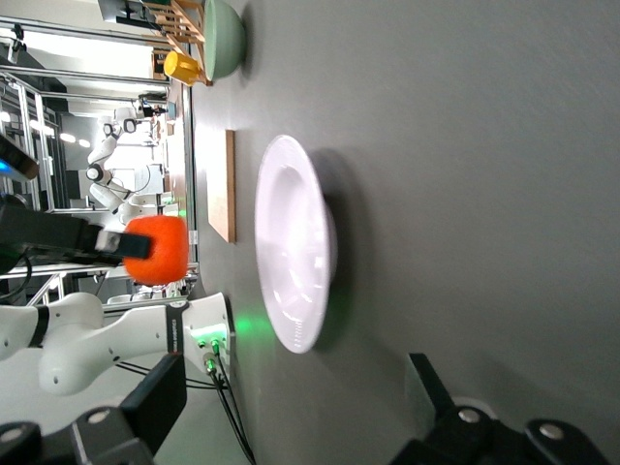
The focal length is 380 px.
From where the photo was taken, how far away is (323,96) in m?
0.363

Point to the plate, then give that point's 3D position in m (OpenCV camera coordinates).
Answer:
[295,257], at (-0.019, 0.026, 0.420)

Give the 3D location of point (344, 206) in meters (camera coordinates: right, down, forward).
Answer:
(0.028, -0.024, 0.334)

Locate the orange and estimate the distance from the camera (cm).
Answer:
(158, 249), 46.8 cm

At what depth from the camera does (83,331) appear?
796mm

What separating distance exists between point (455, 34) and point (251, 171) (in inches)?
18.79

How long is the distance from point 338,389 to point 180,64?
37.15 inches

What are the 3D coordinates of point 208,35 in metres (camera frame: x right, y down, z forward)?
(-0.190, -0.363, 0.680)

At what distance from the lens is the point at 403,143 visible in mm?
252

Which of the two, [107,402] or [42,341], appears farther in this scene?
[107,402]

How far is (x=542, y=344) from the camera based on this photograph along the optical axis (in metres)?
0.167

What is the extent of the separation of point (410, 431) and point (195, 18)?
1230 mm

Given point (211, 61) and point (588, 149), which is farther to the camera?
point (211, 61)

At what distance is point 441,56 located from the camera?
8.51 inches

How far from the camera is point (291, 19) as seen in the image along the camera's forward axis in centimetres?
43.5

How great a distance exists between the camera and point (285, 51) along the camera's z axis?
1.501ft

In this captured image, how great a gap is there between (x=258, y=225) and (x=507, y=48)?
351 millimetres

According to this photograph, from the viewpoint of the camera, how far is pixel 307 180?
0.319 metres

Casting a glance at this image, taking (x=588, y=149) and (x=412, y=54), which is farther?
(x=412, y=54)
